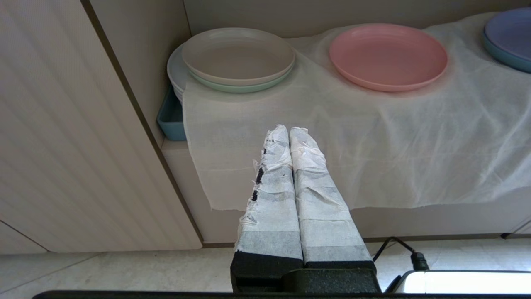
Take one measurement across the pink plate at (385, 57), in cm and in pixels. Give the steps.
Physical size: about 19.6 cm
Endpoints: (330, 57), (447, 57)
Size in pixels = 447 - 330 = 117 px
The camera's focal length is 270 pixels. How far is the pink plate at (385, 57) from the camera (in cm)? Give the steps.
Depth = focal length * physical size / size in pixels = 270 * 19.6 / 117 = 45.2 cm
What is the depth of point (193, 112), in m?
0.410
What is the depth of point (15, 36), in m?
0.276
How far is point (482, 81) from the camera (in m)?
0.434
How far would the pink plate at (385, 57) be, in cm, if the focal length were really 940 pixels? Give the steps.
Depth = focal length * physical size / size in pixels = 940 * 19.6 / 117 = 157.5 cm
